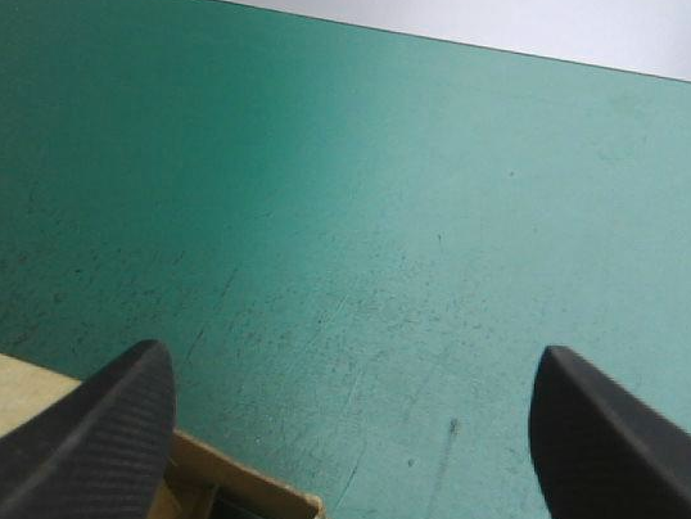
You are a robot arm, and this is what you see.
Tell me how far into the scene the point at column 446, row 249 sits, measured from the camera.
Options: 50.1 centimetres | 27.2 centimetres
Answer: 50.1 centimetres
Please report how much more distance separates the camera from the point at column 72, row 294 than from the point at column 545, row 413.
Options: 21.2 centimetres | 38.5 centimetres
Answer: 38.5 centimetres
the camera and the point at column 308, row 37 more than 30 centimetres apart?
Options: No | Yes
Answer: Yes
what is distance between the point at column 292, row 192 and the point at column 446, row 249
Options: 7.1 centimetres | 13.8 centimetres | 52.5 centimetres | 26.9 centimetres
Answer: 13.8 centimetres
